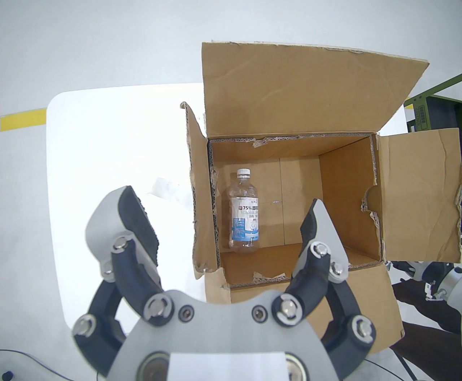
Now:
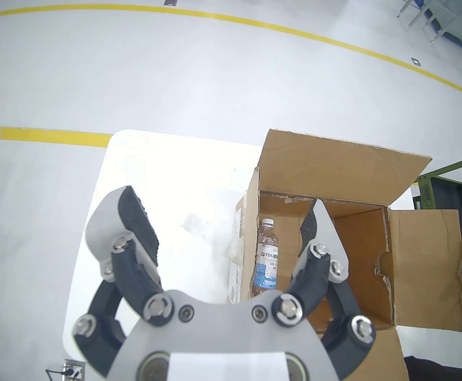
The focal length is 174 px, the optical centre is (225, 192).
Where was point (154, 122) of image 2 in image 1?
[110, 80]
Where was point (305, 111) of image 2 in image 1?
[285, 34]
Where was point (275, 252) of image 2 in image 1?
[254, 204]
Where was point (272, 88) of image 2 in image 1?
[242, 9]
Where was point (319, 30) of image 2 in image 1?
out of view
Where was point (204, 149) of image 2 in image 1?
[157, 98]
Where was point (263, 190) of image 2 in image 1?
[223, 136]
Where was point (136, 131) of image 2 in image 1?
[72, 93]
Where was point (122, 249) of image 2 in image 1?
on the gripper
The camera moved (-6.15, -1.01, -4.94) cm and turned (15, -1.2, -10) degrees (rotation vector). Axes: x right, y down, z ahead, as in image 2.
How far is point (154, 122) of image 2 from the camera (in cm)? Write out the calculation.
Same point in image 1: (110, 80)
Lens distortion: too large to triangulate
Depth by eye ~ 118.6 cm
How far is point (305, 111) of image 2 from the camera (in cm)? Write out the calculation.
Same point in image 1: (285, 34)
Lens distortion: too large to triangulate
Depth by eye ~ 137.0 cm
